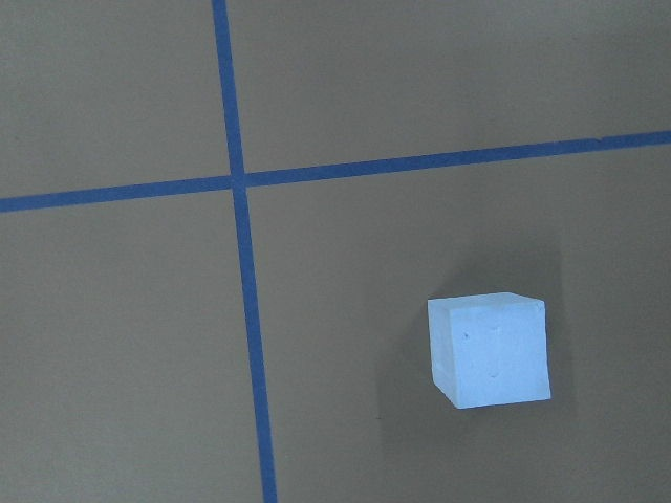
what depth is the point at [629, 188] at 363 millimetres
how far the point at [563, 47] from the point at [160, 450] 416 millimetres
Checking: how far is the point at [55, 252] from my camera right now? 344 millimetres
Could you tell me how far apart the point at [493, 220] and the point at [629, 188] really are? 106 millimetres
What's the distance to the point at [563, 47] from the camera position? 359 millimetres
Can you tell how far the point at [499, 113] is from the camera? 357 millimetres
